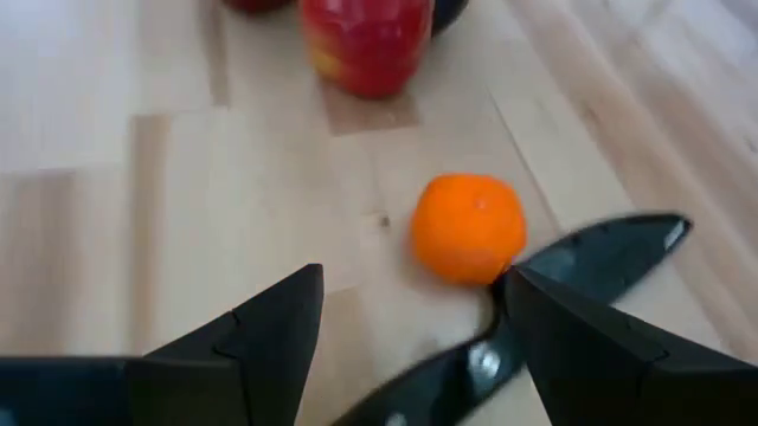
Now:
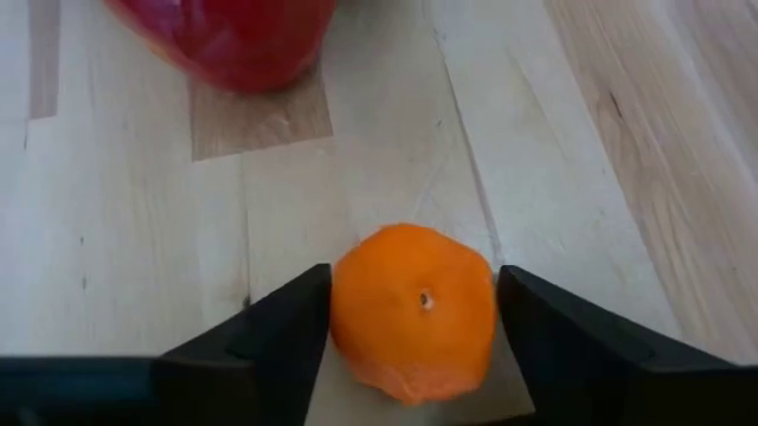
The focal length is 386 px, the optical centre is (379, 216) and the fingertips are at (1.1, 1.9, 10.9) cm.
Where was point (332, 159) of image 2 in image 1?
[425, 138]
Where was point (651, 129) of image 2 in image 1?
[617, 129]
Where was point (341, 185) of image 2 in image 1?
[434, 152]
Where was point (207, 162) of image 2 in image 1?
[343, 137]
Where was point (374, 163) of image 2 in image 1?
[453, 141]
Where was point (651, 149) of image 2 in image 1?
[619, 138]
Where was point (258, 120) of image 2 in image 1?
[373, 114]
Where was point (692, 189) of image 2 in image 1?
[646, 161]
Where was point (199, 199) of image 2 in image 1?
[341, 158]
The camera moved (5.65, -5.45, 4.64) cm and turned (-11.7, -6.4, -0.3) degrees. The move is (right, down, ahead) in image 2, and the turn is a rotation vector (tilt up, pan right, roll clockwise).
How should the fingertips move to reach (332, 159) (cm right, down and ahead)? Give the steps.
Match in image 1: (425, 138)
Lens distortion: small
Corrected for the turn = (425, 138) rotated by (11.7, 6.4, 0.3) degrees = (475, 49)
Shift in x = 475 - 332 = 143 px
Pixels from centre = 475 - 379 = 96 px
Depth = (focal length × move right - pixels from centre × move ahead) / shift = (386 × 5.65 - 96 × 4.64) / 143 = (2180.9 - 445.44) / 143 = 1735.46 / 143 = 12.1 cm
Right of the camera = (x - centre x) × depth / focal length = (332 - 379) × 12.1 / 386 = -1.5 cm
Down from the camera = (y - centre y) × depth / focal length = (159 - 216) × 12.1 / 386 = -1.8 cm
From the fingertips = (right, down, depth) - fingertips = (-1.5, -1.8, 12.1) - (1.1, 1.9, 10.9) = (-2.6, -3.7, 1.2) cm
Between the fingers? no
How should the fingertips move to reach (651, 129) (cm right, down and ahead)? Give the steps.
Match in image 1: (617, 129)
Lens distortion: small
Corrected for the turn = (617, 129) rotated by (11.7, 6.4, 0.3) degrees = (704, 31)
Shift in y = 31 - 129 = -98 px
Pixels from centre = 31 - 216 = -185 px
Depth = (focal length × move down - pixels from centre × move ahead) / shift = (386 × (-5.45) - (-185) × 4.64) / (-98) = (-2103.7 - (-858.4)) / (-98) = -1245.3 / (-98) = 12.7 cm
Right of the camera ≈ 9.1 cm
Down from the camera ≈ -2.9 cm
From the fingertips = (right, down, depth) - fingertips = (9.1, -2.9, 12.7) - (1.1, 1.9, 10.9) = (8.0, -4.8, 1.8) cm
Between the fingers? no
